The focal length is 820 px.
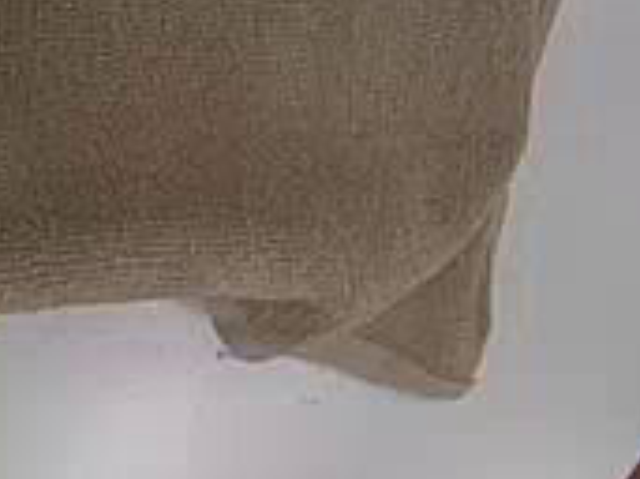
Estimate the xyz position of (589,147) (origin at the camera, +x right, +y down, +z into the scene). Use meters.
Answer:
(0.112, -0.038, 0.382)

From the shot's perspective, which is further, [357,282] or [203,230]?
[357,282]

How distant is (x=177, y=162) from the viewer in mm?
209

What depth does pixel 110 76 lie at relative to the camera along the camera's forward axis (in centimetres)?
19.7

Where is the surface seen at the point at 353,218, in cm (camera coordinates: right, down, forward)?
(0.9, -0.6, 25.0)

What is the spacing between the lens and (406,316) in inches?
12.96

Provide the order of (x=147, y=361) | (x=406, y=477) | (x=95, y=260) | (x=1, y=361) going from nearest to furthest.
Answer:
(x=95, y=260), (x=1, y=361), (x=147, y=361), (x=406, y=477)

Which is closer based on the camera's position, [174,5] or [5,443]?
[174,5]

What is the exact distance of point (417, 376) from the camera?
35.3cm

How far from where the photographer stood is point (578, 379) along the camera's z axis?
0.446 m

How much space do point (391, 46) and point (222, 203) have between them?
8.9 centimetres

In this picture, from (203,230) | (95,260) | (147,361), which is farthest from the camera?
(147,361)

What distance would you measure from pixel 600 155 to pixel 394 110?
14.8 centimetres

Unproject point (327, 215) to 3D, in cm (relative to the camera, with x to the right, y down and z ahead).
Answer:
(0.1, -0.7, 24.3)

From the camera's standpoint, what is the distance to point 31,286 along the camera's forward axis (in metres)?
0.172

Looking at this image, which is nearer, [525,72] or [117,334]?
[117,334]

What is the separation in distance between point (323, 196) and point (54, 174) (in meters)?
0.088

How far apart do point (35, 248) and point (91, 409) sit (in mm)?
116

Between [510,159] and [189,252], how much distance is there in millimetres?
149

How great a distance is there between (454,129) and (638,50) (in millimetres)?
126

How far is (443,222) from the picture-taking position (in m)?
0.287

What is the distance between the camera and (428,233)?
278mm

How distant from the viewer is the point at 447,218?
0.288 m
